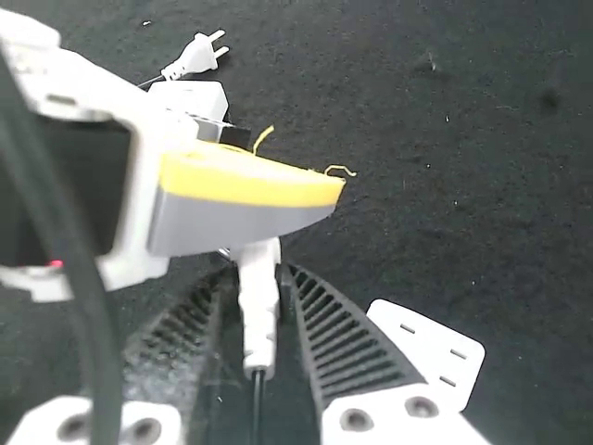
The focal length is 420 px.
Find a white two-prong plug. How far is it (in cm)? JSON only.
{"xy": [259, 301], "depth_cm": 11.6}
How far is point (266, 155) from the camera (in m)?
0.26
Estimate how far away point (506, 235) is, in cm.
22.0
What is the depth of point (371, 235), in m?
0.23
